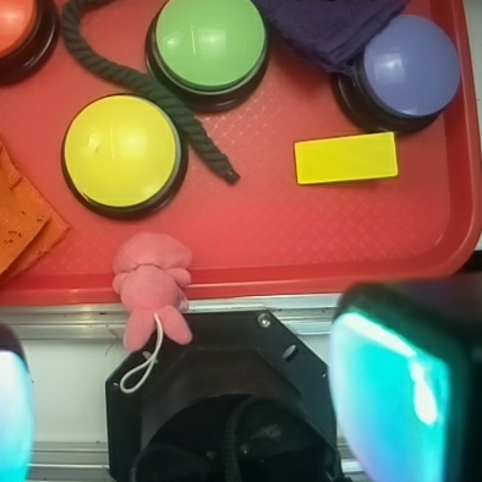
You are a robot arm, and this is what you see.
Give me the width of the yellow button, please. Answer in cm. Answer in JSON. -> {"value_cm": 8.0}
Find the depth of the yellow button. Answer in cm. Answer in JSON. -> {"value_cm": 25.7}
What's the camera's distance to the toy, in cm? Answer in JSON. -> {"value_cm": 24.1}
